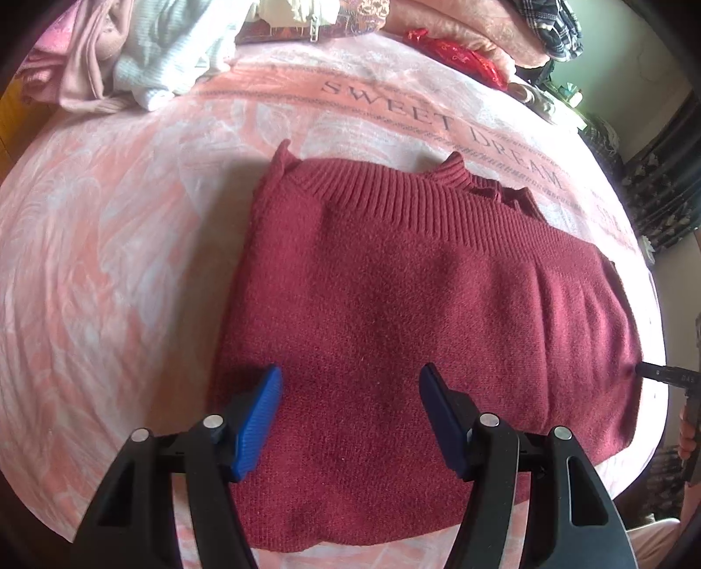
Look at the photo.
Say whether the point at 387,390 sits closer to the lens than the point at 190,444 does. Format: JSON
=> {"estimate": false}
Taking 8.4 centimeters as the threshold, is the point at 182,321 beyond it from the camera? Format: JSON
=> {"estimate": true}
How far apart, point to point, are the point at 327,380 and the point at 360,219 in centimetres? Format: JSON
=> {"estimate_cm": 10.7}
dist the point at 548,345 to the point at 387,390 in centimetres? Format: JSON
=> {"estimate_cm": 14.6}
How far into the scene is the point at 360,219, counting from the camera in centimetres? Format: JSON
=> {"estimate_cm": 17.9}
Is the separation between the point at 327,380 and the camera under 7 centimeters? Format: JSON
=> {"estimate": false}
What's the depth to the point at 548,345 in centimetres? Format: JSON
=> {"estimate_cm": 17.4}
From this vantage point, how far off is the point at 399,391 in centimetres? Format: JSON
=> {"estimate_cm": 14.2}
